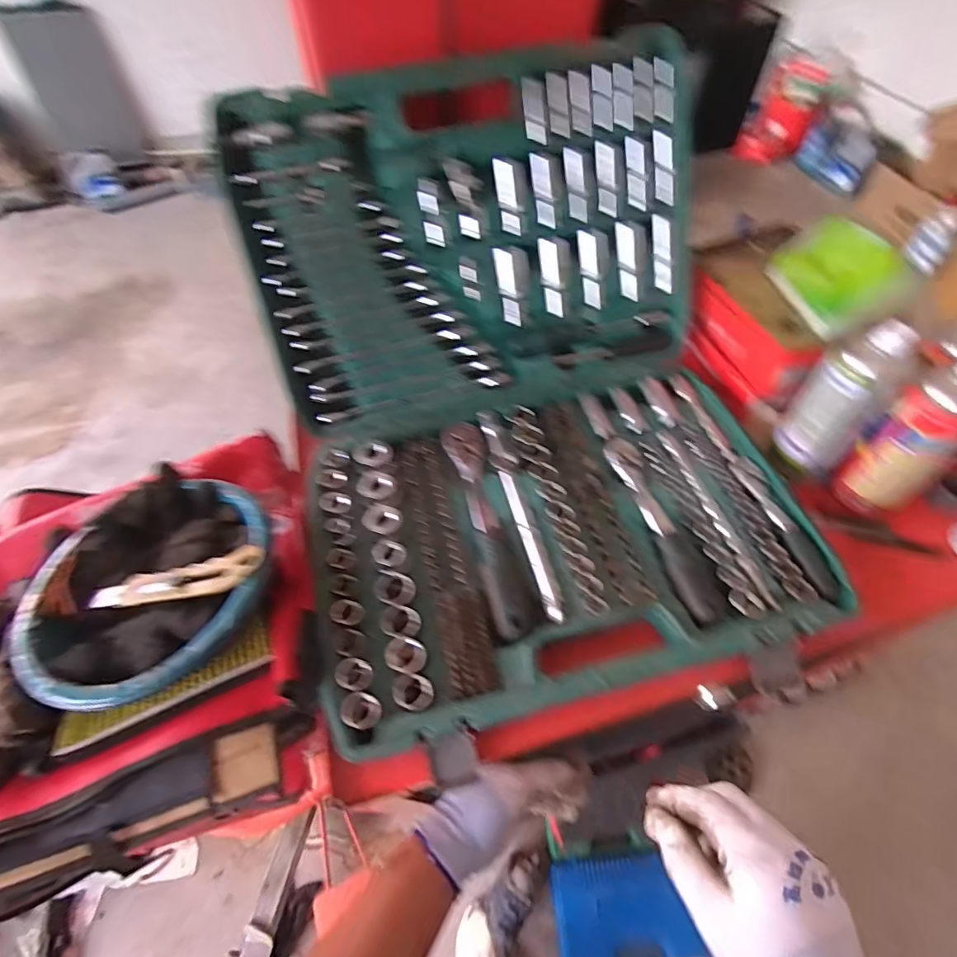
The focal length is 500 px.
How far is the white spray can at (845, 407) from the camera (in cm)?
46.8
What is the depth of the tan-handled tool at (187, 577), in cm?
42.9
